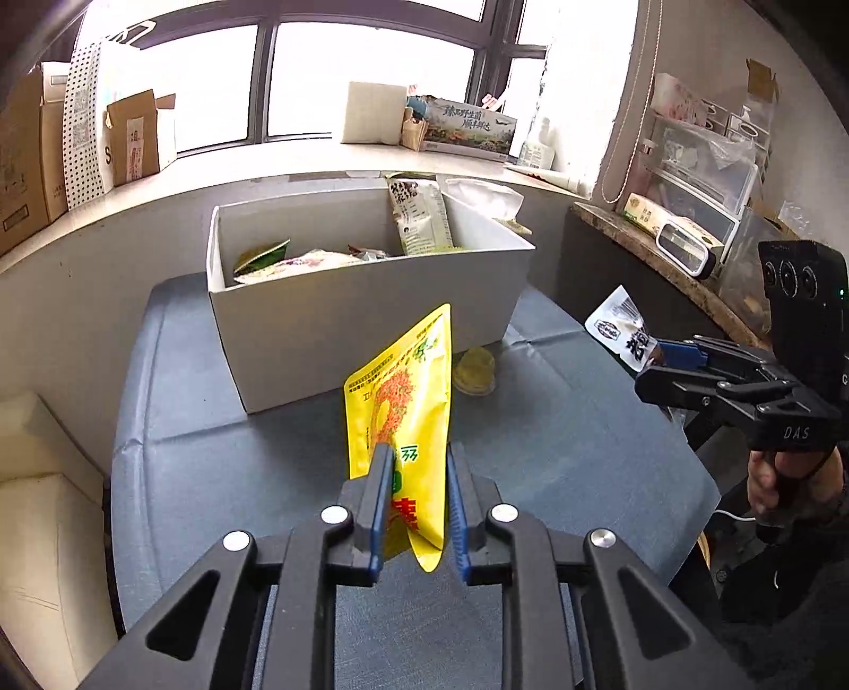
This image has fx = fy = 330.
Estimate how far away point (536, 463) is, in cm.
25.9
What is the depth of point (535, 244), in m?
0.683
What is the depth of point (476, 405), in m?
0.296
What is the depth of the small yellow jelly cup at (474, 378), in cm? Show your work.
True size ≈ 4.6 cm
Opposite edges: (474, 347), (474, 396)
Size in pixels = 396 − 347 = 49 px
Distance from the camera = focal length × true size / size in pixels = 330 × 4.6 / 49 = 31.0 cm
